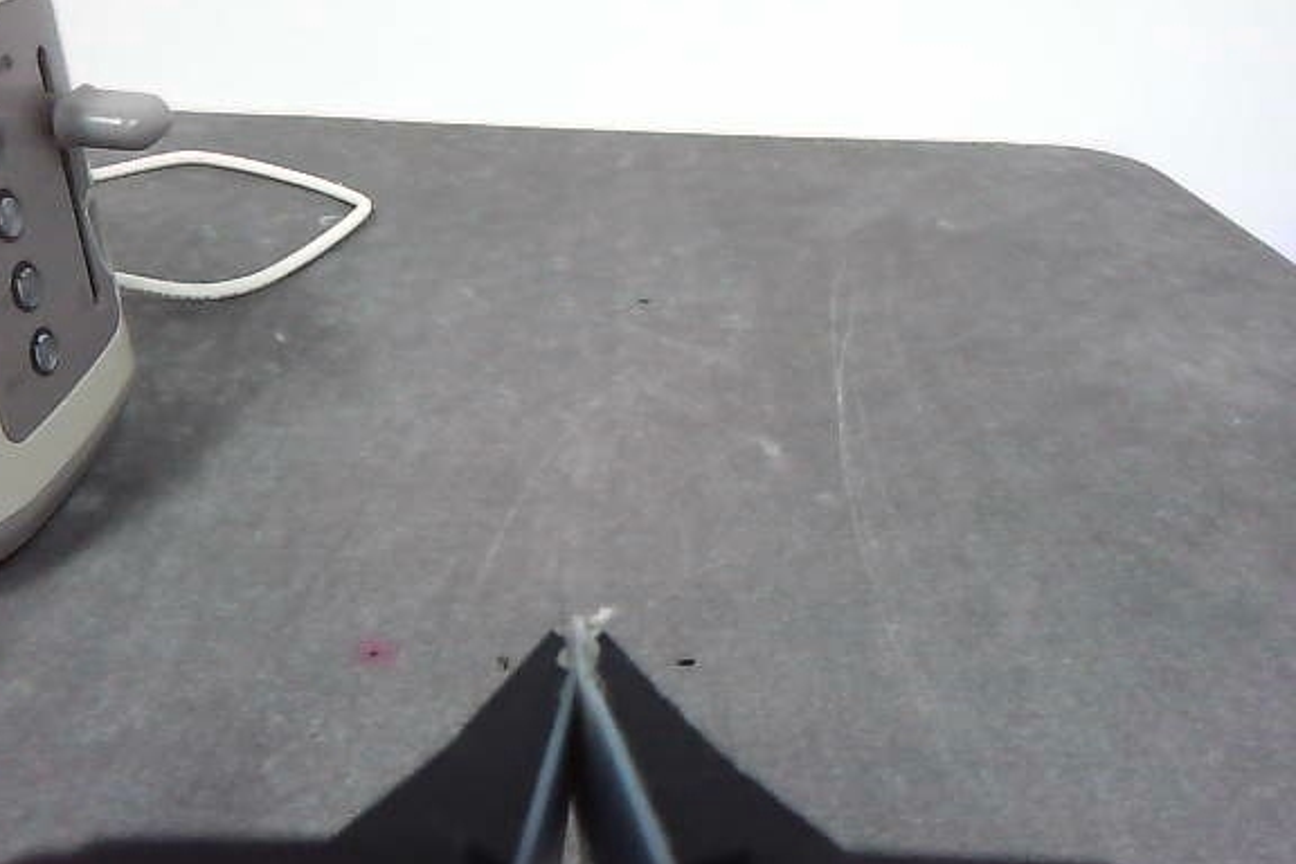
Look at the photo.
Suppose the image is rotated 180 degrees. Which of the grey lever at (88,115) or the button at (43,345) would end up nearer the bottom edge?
the grey lever
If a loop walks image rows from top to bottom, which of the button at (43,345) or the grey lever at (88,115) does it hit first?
the grey lever
